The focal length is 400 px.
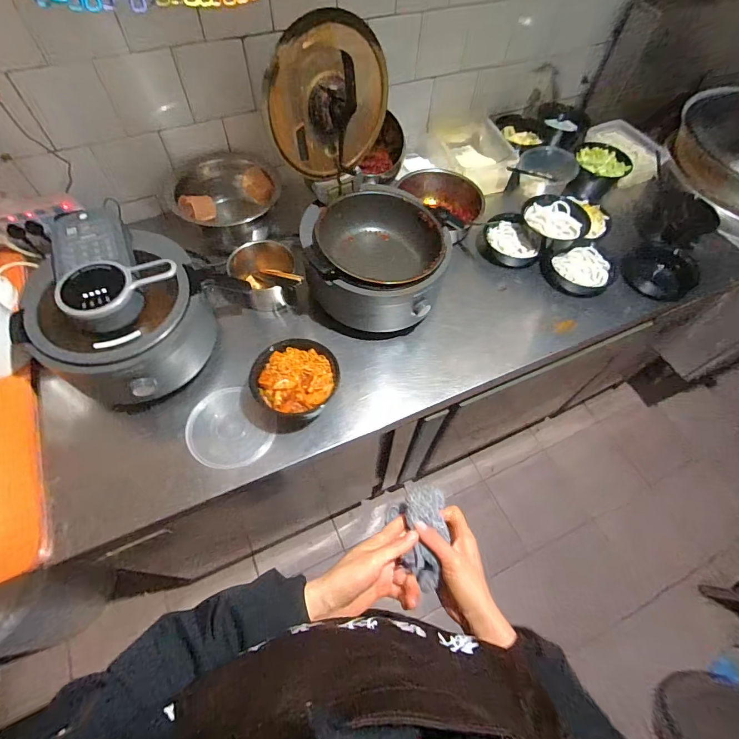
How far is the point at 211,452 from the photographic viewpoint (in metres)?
0.798

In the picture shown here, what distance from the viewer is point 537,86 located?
1374mm

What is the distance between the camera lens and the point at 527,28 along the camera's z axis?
1189 mm

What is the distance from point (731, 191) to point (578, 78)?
2.126 feet

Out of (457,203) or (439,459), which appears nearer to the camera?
(457,203)

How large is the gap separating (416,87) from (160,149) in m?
0.755

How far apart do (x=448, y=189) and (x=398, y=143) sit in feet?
0.616

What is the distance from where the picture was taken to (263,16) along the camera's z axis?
0.879 m

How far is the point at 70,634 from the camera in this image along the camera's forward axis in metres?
1.274

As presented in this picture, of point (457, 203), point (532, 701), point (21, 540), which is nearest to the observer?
point (532, 701)

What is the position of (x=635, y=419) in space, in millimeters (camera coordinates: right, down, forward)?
(1200, 224, 1785)

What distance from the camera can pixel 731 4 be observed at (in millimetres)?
1295

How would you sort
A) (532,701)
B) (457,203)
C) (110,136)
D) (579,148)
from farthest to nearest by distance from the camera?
(579,148) > (457,203) > (110,136) > (532,701)

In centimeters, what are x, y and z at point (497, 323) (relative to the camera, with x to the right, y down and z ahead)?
(35.4, -12.8, 109.5)

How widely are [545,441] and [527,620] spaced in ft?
3.143

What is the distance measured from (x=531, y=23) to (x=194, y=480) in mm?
1591

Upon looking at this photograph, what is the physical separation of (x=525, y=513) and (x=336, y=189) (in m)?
1.764

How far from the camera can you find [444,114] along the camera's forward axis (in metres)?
1.292

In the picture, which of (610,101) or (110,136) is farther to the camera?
(610,101)

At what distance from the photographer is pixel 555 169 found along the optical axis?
122.4 cm

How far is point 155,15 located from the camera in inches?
32.03

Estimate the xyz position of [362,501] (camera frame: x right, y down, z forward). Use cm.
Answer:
(-2.7, 52.1, 156.6)
